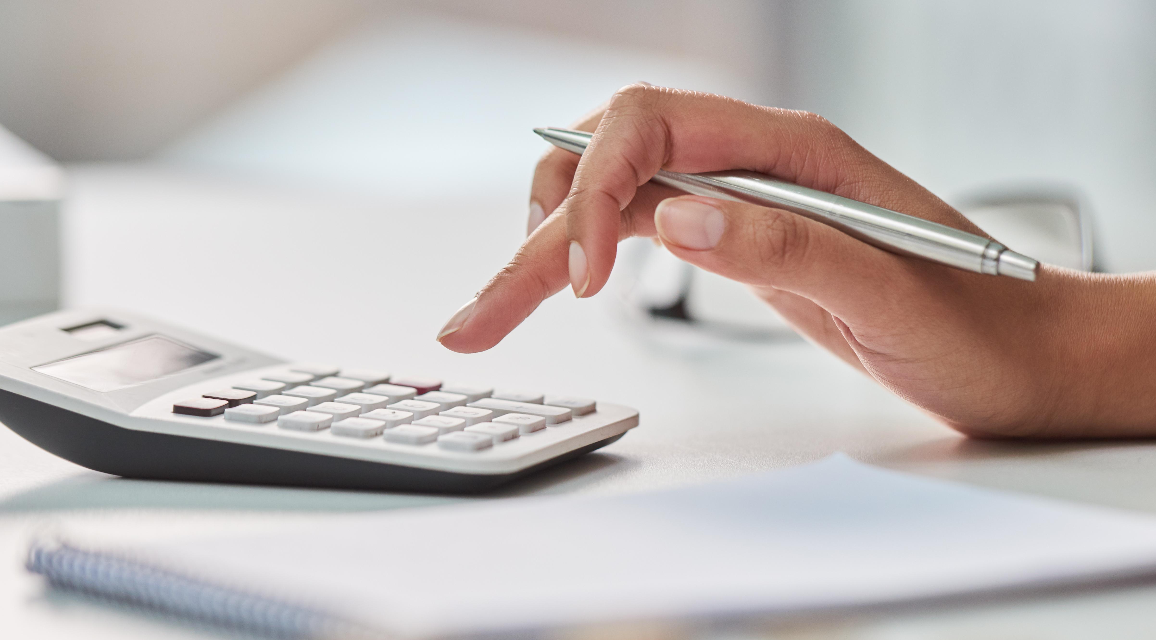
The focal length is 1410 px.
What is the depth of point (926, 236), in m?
0.358
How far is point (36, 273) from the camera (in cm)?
56.1
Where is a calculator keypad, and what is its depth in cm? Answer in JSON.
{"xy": [387, 409], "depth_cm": 36.0}
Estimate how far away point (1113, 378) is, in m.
0.401
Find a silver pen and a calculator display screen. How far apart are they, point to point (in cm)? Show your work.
Silver pen: at (839, 214), depth ~ 37.4 cm
Calculator display screen: at (127, 363), depth ~ 38.6 cm
Difference across the image ~ 19.7 cm
Depth difference = 38.6 - 37.4 = 1.2 cm
Distance = sqrt(difference across the image**2 + depth difference**2) = sqrt(19.7**2 + 1.2**2) = 19.7 cm
